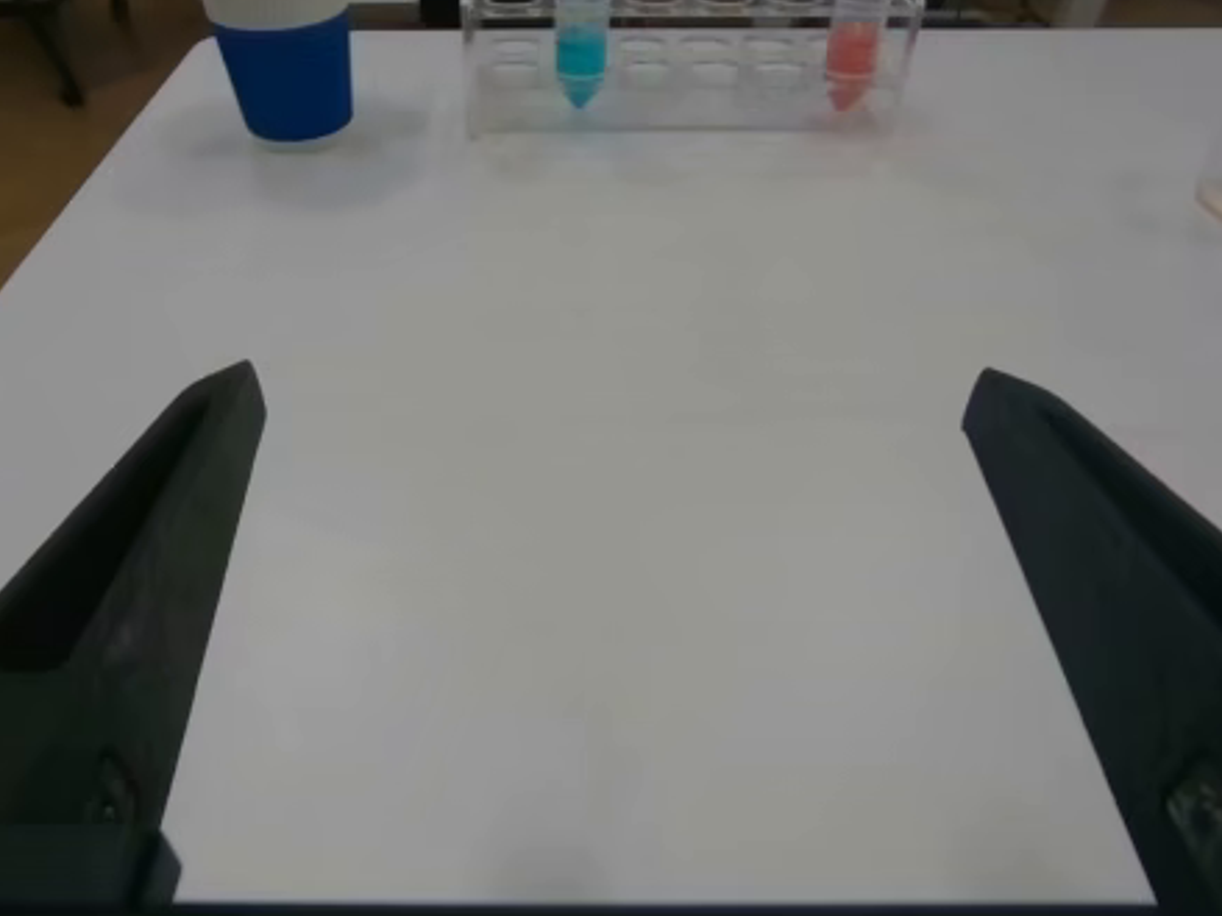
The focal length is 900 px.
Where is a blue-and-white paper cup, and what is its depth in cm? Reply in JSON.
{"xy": [296, 15], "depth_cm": 43.7}
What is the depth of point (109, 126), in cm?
216.6
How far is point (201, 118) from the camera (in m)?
0.524
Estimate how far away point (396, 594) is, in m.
0.277
